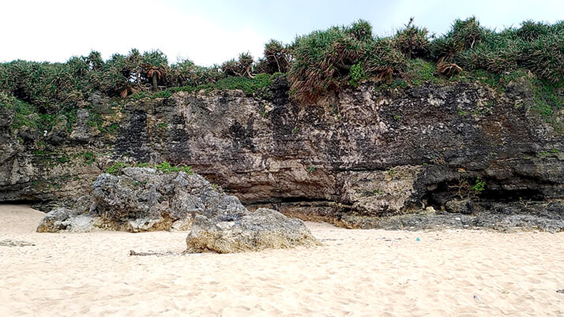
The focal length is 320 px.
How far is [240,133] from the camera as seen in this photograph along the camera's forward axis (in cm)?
1504

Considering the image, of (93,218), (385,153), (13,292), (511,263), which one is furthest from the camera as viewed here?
(385,153)

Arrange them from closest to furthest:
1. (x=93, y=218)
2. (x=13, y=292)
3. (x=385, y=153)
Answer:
(x=13, y=292), (x=93, y=218), (x=385, y=153)

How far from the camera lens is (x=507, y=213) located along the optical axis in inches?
467

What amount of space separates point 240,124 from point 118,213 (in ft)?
21.4

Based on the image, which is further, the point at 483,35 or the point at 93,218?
the point at 483,35

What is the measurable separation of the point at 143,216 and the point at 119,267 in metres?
6.22

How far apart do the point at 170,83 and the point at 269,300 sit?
14740 millimetres

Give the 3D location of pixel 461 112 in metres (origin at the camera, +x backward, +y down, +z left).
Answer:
(-12.98, -1.87, -7.27)

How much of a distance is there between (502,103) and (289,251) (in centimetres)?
1134

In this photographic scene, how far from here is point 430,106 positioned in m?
13.2

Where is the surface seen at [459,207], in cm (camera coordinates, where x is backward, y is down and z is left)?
(-1240, 191, -685)

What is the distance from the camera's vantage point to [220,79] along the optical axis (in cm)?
1608

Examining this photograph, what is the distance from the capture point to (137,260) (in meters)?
5.71

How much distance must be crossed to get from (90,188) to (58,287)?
1219 centimetres

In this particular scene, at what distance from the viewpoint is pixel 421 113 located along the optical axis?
13.3 meters

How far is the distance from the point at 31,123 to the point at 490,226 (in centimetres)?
1837

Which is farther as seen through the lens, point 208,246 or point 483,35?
point 483,35

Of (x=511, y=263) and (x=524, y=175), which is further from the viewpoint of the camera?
(x=524, y=175)

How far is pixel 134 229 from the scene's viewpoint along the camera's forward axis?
10.5 metres

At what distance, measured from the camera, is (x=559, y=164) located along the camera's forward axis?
1166cm

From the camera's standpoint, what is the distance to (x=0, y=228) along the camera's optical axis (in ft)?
35.0

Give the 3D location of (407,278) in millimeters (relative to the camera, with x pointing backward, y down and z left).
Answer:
(-4586, 1720, -1788)
